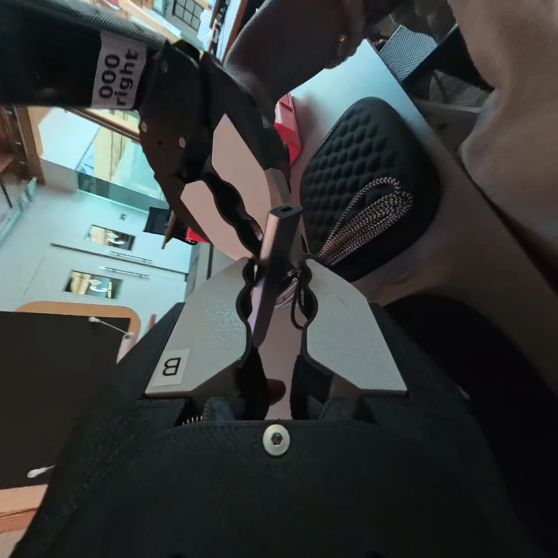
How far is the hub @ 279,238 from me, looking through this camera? approx. 110 mm
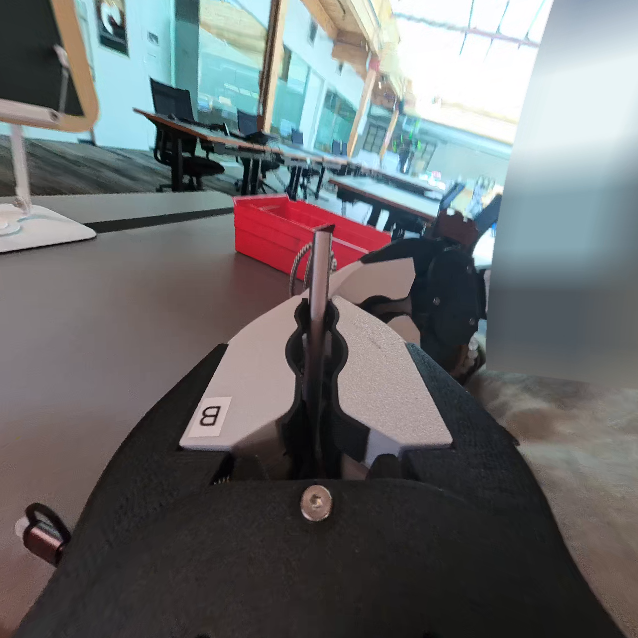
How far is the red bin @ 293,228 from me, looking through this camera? approx. 471 mm
